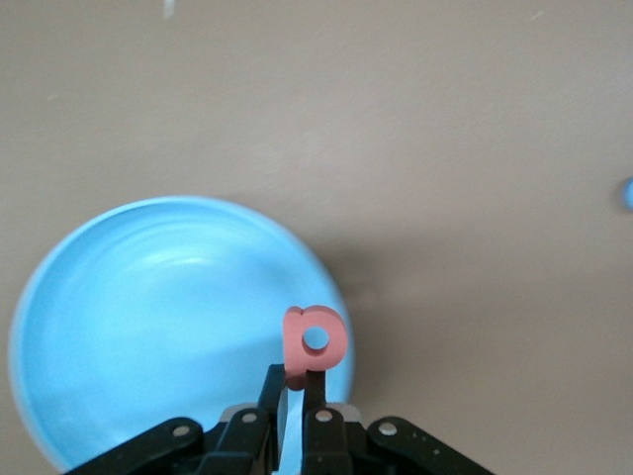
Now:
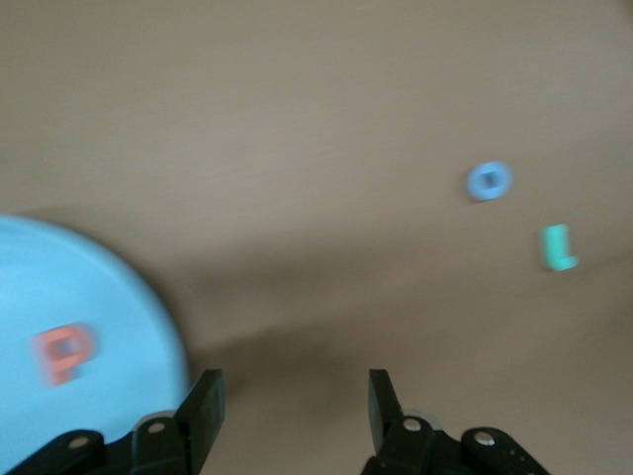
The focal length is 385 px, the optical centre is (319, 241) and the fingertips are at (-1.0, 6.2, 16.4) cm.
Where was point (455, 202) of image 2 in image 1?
[609, 211]
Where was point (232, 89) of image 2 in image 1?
[397, 92]
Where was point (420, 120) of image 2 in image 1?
[580, 128]
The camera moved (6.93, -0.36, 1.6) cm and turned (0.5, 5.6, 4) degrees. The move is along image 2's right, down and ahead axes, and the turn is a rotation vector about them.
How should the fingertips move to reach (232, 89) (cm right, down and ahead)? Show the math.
Same point in image 1: (397, 92)
Lens distortion: small
With the camera's turn undone = (397, 92) rotated by (-0.5, -5.6, -4) degrees = (348, 94)
Parallax in x = 348 − 232 = 116 px
Pixels from centre = 348 − 319 = 29 px
Depth = (focal length × move right − pixels from centre × move ahead) / parallax = (385 × 6.93 − 29 × 1.6) / 116 = (2668.05 − 46.4) / 116 = 2621.65 / 116 = 22.6 cm
Right of the camera = (x − centre x) × depth / focal length = (232 − 319) × 22.6 / 385 = -5.1 cm
Down from the camera = (y − centre y) × depth / focal length = (89 − 241) × 22.6 / 385 = -8.9 cm
From the fingertips = (right, down, depth) − fingertips = (-5.1, -8.9, 22.6) − (-1.0, 6.2, 16.4) = (-4.1, -15.1, 6.2) cm
Between the fingers? no
